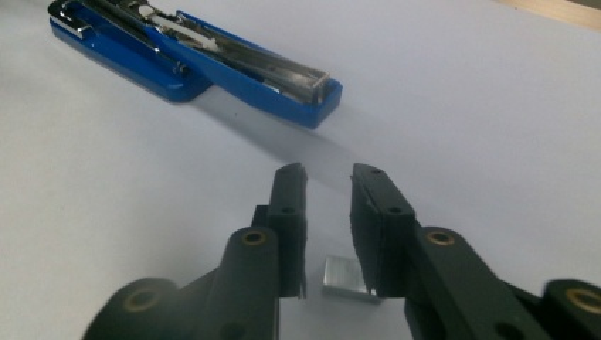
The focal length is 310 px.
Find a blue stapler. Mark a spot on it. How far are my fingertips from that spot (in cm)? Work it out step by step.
Where the fingertips would meet: at (324, 187), depth ~ 11.2 cm
Blue stapler: at (169, 51), depth ~ 16.8 cm
Ahead = object depth - fingertip depth = 16.8 - 11.2 = 5.6 cm
Right of the fingertips ~ -8.0 cm
Down from the fingertips ~ -7.1 cm
Total distance = sqrt(ahead**2 + right**2 + down**2) = sqrt(5.6**2 + (-8.0)**2 + (-7.1)**2) = 12.1 cm
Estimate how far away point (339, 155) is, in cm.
16.0
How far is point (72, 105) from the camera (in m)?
0.174
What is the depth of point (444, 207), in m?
0.143
